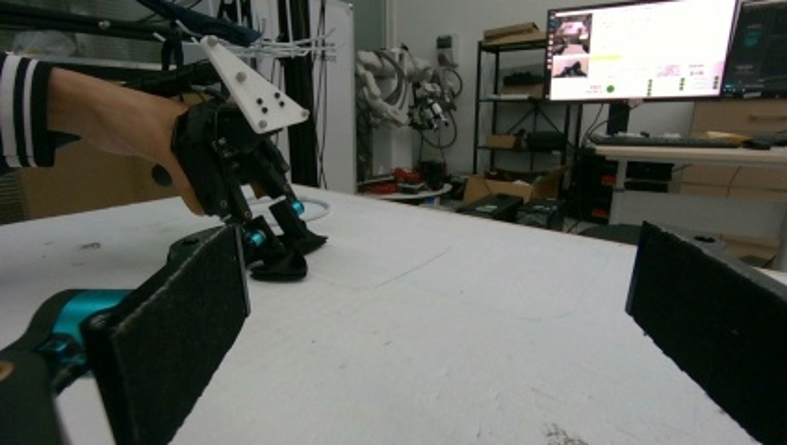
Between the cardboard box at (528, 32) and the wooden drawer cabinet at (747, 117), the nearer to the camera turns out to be the wooden drawer cabinet.
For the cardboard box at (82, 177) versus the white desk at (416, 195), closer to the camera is the cardboard box.
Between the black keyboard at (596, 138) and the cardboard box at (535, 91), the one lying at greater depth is the cardboard box.
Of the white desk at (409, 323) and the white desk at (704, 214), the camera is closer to the white desk at (409, 323).
